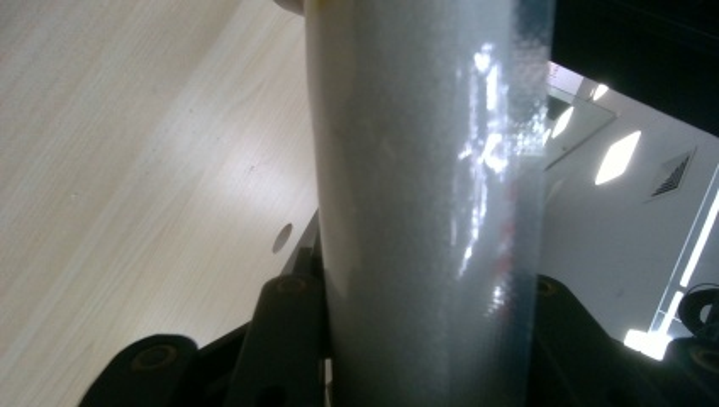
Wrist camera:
Q: Between point (x=368, y=336) and point (x=187, y=89), which is at greater depth?
A: point (x=187, y=89)
Q: Between point (x=31, y=365) and point (x=562, y=178), which is at greater depth?
A: point (x=562, y=178)
Q: Between point (x=41, y=324) and point (x=657, y=216), which is at greater depth?
A: point (x=657, y=216)
